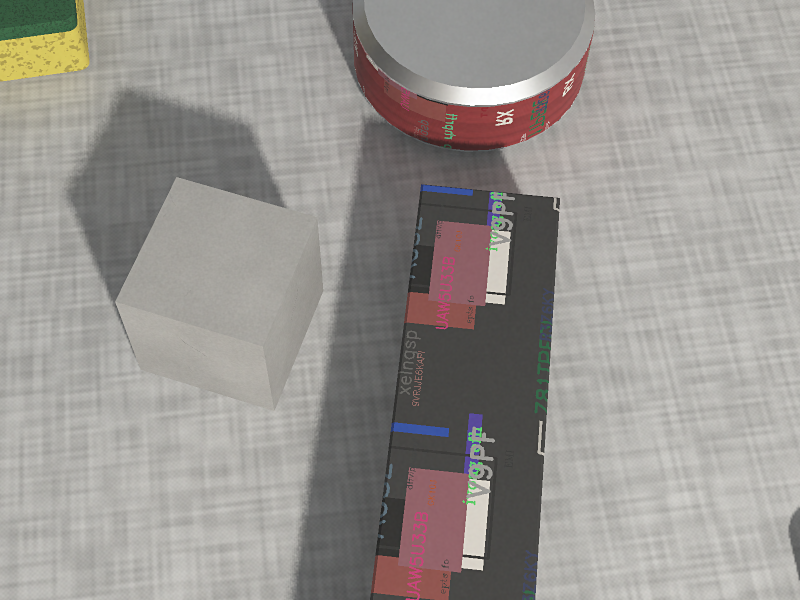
What's the depth to the cube at column 223, row 292?
approx. 385 millimeters
Find the distance between the surface at column 412, row 285 and the camera.
approx. 400 millimeters
how far the cube at column 223, row 292 from the surface at column 56, row 137
approx. 122 millimeters
distance the surface at column 545, row 21 and the surface at column 169, row 346
approx. 171 millimeters
Please determine how far apart the surface at column 412, row 285 and the surface at column 209, row 292 are.
approx. 62 millimeters
